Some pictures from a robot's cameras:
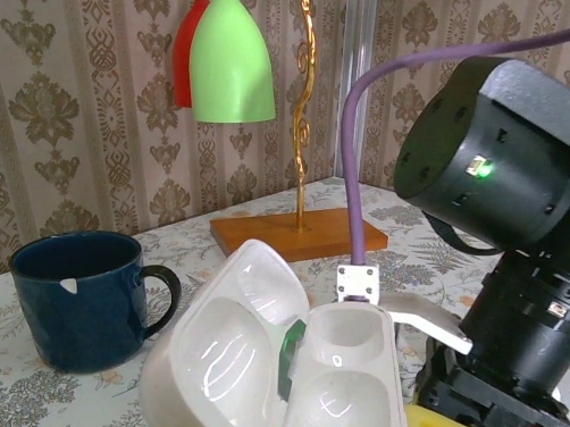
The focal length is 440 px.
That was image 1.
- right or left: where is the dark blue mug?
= left
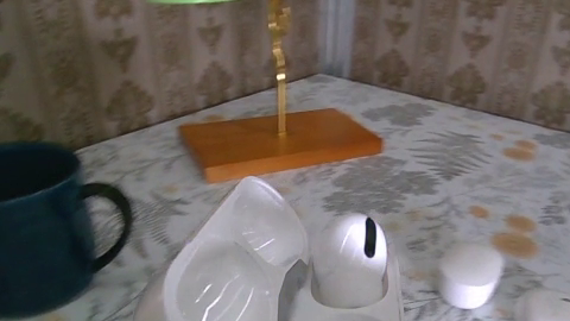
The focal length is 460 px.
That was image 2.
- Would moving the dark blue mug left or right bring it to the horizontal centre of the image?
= right
